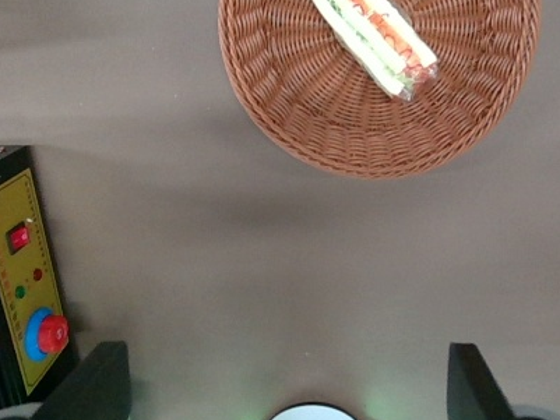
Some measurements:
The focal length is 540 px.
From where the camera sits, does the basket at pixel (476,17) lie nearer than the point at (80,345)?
Yes.
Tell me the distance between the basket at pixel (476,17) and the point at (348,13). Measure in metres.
Roughly 0.14 metres.
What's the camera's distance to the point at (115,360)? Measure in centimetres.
Roughly 15 centimetres.
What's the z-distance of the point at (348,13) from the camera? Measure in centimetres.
Roughly 46 centimetres.
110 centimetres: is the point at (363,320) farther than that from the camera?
No.
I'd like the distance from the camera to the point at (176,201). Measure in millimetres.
Roughly 634 millimetres.
